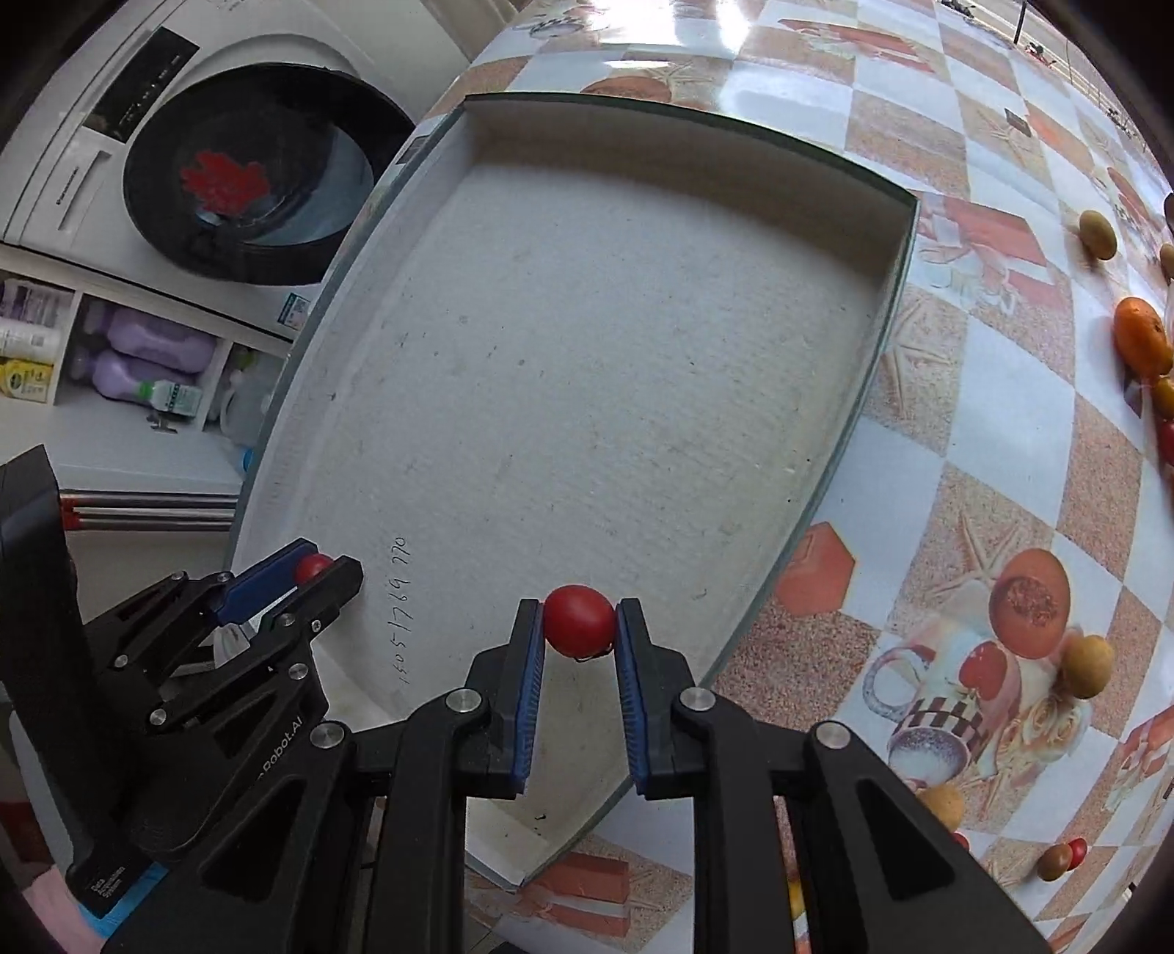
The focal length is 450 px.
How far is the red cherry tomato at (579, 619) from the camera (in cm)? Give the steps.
True size: about 2.0 cm
Endpoints: (579, 585), (579, 659)
Size in the image = 659 - 585 = 74 px
Depth = focal length * true size / size in the image = 450 * 2.0 / 74 = 12.2 cm
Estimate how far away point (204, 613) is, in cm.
13.5
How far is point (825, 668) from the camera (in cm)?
13.0
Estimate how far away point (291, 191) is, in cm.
58.1
